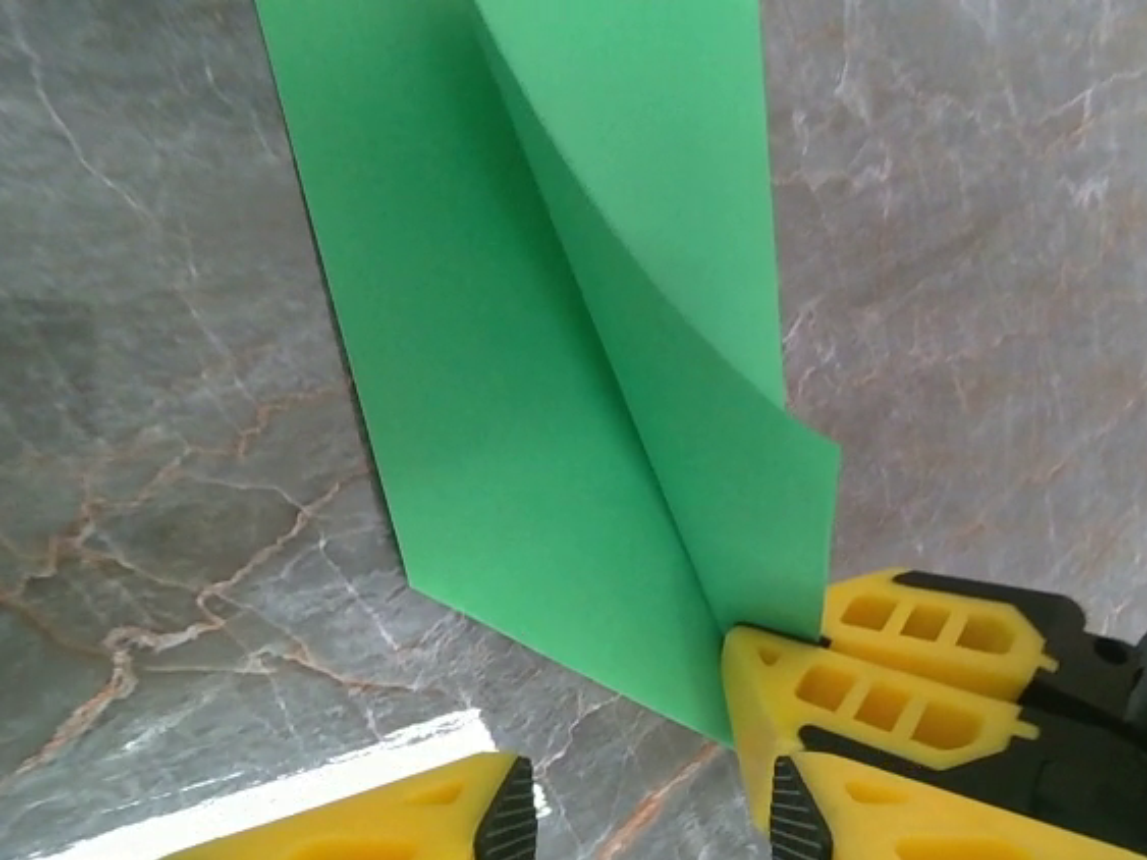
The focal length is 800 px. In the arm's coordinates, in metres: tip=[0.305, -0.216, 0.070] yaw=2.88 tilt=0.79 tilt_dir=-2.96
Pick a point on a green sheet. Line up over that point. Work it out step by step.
Green sheet: at (536, 178)
Going straight down, the gripper lands at: (424, 661)
Gap right in the image ≈ 0.024 m
Gap up in the image ≈ 0.083 m
Image right, in the arm's axes = (cos(yaw), sin(yaw)) = (cos(2.88), sin(2.88)) = (-0.966, 0.259)
Image up, in the arm's axes = (-sin(yaw), cos(yaw)) = (-0.259, -0.966)
Move = gap right · image right + gap up · image up = 0.024 · (-0.966, 0.259) + 0.083 · (-0.259, -0.966) = (-0.045, -0.074) m
New position = tip + move = (0.305, -0.216) + (-0.045, -0.074) = (0.260, -0.290) m
Length of the move = √((-0.045)² + (-0.074)²) = 0.087 m
Lined up already (within 0.02 m)? 0.087 ≥ 0.02, so no
